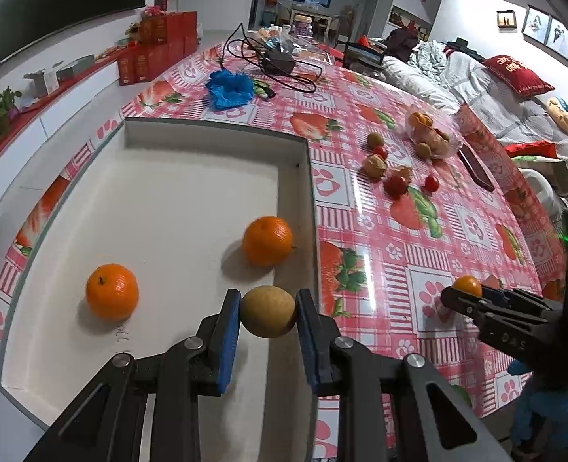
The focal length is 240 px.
[request] Distance from pixel [445, 257] to pixel [435, 407]? [cm] Leave out the unit.
[reply] 22.9
[request] Distance from pixel [216, 253] to pixel [224, 432]? [cm] Leave out the unit.
[reply] 12.8
[request] Distance from pixel [254, 187] to pixel [362, 435]? [cm] Leave out the unit.
[reply] 21.3
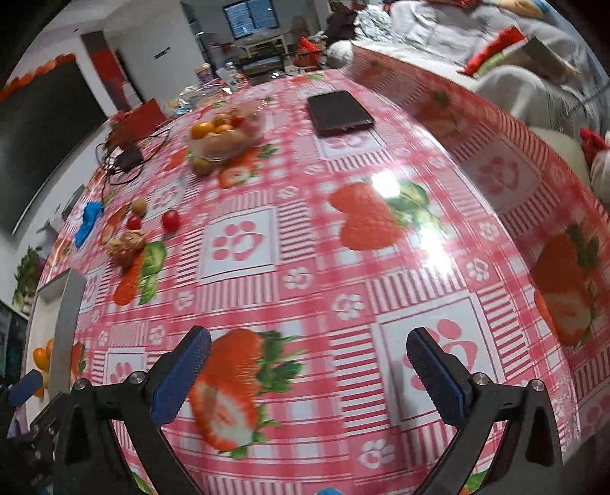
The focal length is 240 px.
[request] Distance from pixel [421, 396] to pixel [294, 99]? [cm] Leave out the unit.
[reply] 48.0
[request] Distance from pixel [221, 379] to pixel [353, 271]? [cm] Leave out the unit.
[reply] 11.5
[request] Distance from pixel [119, 253] to pixel [274, 374]? [cm] Leave out the unit.
[reply] 22.2
